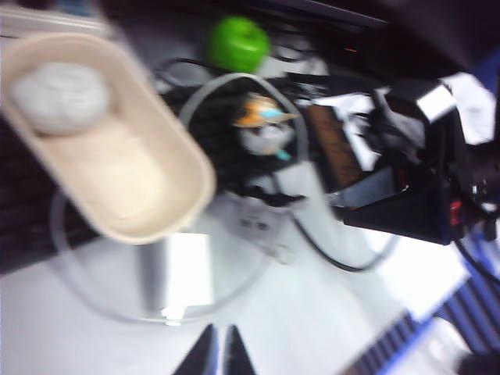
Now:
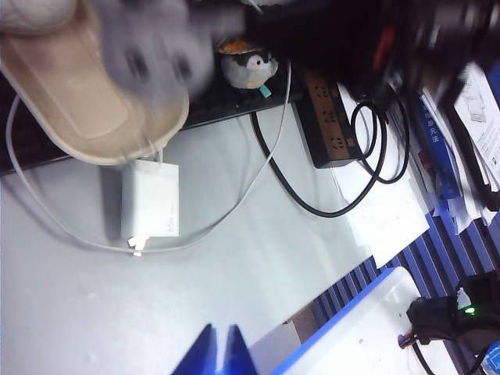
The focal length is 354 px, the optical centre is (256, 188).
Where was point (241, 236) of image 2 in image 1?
[272, 298]
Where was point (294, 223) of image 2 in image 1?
[323, 281]
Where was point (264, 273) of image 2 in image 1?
[298, 335]
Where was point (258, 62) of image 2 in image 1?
[274, 132]
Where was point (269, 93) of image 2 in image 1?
[289, 156]
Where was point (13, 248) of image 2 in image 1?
[60, 325]
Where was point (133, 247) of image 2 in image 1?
[166, 317]
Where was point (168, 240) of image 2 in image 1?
[204, 307]
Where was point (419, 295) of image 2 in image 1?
[468, 351]
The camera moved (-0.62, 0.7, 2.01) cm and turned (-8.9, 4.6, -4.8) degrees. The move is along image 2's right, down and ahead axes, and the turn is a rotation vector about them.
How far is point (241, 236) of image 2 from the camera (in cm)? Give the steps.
Same point in image 1: (272, 298)
Lens distortion: small
Corrected for the turn = (272, 298) rotated by (8.9, -4.6, 4.8) degrees = (237, 240)
Parallax in x = 237 - 241 = -4 px, too small to triangulate
Estimated depth: about 40.2 cm
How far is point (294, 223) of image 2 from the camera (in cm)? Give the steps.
Same point in image 1: (323, 281)
Lens distortion: small
Corrected for the turn = (323, 281) rotated by (8.9, -4.6, 4.8) degrees = (287, 227)
Parallax in x = 287 - 294 = -7 px, too small to triangulate
Estimated depth: about 46.2 cm
